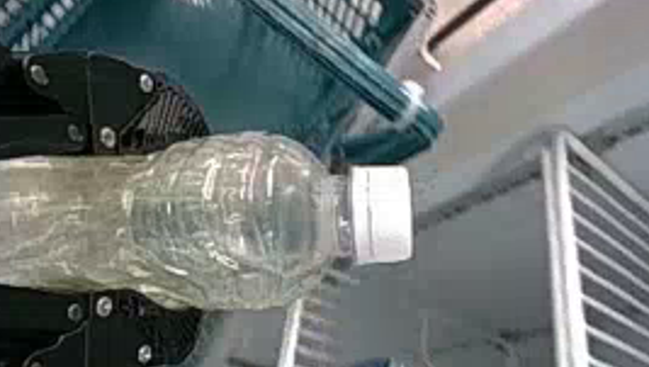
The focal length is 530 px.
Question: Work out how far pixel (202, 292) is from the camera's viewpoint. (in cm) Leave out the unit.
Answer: 15.2

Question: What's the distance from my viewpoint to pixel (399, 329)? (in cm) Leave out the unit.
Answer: 62.4

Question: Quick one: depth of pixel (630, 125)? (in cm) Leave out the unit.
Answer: 31.2

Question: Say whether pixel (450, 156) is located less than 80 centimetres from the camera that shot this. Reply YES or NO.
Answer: YES.

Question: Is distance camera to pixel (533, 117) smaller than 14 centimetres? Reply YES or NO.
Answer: NO.

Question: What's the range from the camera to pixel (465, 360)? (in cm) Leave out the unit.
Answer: 66.8

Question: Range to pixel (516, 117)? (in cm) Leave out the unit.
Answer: 32.6

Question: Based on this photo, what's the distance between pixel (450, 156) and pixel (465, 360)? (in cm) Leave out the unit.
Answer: 40.4

